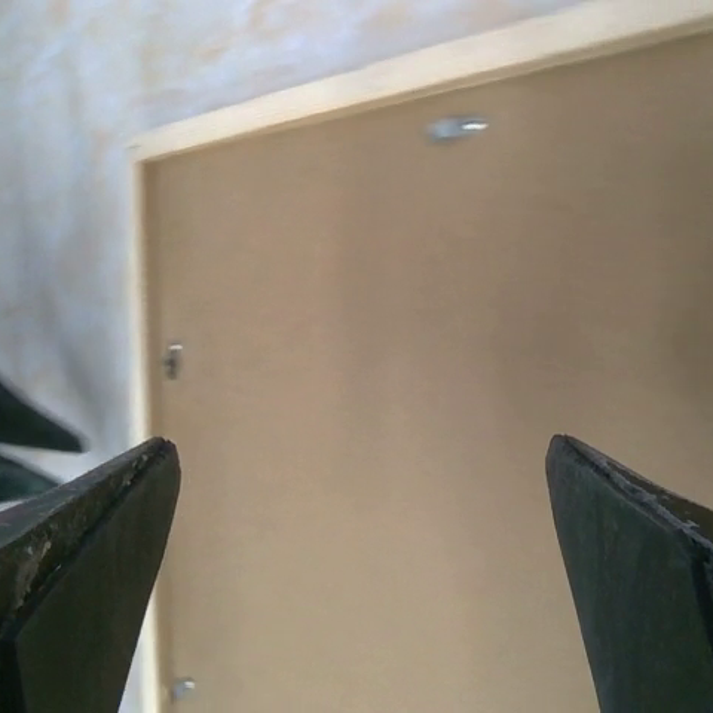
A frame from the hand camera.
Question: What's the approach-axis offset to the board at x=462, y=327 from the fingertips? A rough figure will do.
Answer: Ignoring sideways offset, the board at x=462, y=327 is ahead of the fingertips along the gripper's pointing direction by 10 centimetres.

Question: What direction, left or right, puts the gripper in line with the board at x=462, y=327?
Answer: Relative to the end effector, the board at x=462, y=327 falls on the right.

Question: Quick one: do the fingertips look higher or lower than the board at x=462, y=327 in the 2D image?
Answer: In the 2D image, the fingertips appear lower than the board at x=462, y=327.

